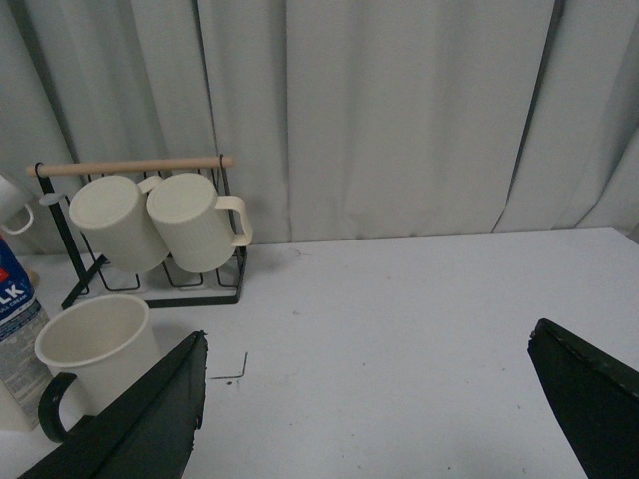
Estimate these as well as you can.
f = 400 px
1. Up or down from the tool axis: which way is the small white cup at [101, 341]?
Move the gripper down.
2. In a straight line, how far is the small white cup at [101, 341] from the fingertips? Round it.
I'd put it at 38 centimetres.
